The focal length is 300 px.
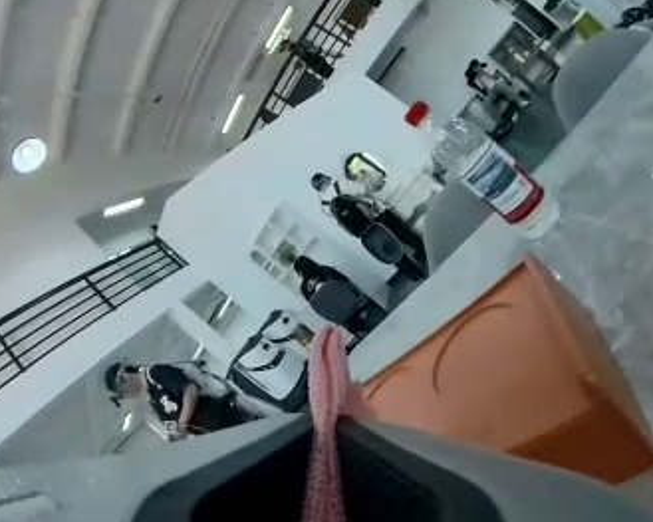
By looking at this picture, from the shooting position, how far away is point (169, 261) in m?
4.862

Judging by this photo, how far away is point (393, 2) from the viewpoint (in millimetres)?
3545

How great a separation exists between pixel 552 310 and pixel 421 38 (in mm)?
5461

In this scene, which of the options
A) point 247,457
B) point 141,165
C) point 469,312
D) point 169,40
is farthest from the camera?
point 141,165

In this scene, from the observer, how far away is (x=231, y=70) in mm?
5198

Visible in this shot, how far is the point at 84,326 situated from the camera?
132.83 inches

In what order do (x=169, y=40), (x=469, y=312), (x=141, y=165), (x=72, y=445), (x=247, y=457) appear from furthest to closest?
(x=141, y=165)
(x=169, y=40)
(x=72, y=445)
(x=469, y=312)
(x=247, y=457)

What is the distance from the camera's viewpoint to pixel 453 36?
3.865m

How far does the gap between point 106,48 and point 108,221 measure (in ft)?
9.940

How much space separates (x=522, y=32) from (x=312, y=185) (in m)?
4.122

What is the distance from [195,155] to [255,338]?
15.184 ft

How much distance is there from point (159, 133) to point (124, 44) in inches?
88.29

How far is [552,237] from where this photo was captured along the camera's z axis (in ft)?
1.010

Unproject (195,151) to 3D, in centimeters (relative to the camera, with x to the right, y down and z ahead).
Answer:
(-290.1, -242.9, 617.3)

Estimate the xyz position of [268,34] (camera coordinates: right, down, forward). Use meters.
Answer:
(-1.075, -4.212, 4.797)

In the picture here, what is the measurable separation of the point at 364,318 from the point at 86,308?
3.818 metres

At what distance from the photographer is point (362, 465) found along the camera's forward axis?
7.9 centimetres

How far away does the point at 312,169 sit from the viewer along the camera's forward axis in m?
3.547

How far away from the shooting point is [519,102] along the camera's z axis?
382.3 cm

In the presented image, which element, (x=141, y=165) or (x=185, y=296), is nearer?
(x=185, y=296)

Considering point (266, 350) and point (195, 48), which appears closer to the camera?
point (266, 350)

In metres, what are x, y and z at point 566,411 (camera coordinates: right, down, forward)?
(0.105, 0.066, 0.101)

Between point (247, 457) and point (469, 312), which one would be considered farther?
point (469, 312)
